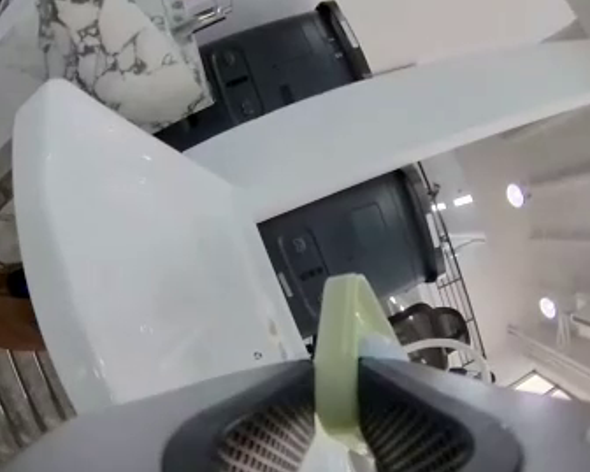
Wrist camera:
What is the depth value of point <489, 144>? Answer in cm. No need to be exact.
About 488 cm.
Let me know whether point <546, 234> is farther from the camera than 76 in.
Yep.
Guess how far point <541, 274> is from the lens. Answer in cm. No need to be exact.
About 510 cm.
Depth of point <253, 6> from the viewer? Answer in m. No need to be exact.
About 0.93 m.
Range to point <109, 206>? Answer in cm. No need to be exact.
About 23 cm.
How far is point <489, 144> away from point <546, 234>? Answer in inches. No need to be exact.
About 107 in.
